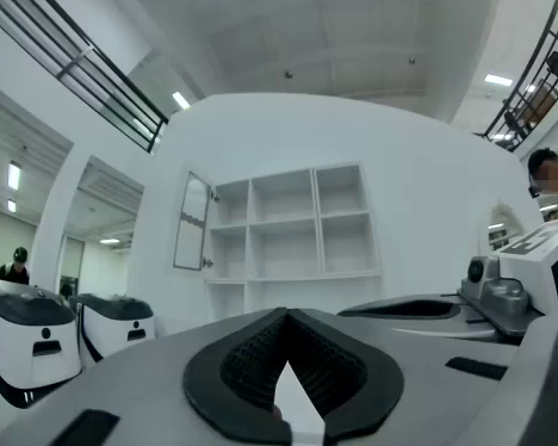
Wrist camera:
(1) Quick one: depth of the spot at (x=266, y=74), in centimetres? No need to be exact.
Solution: The depth is 346 cm.
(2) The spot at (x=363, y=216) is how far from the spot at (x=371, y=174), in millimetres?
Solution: About 434 mm apart.
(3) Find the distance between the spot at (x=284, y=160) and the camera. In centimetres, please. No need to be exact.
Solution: Depth: 139 cm.
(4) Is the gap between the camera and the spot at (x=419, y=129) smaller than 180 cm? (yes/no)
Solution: Yes
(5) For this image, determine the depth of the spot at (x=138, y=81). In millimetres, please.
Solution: Somewhere near 2219 mm.
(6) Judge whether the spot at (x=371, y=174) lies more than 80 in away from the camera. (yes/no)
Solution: No
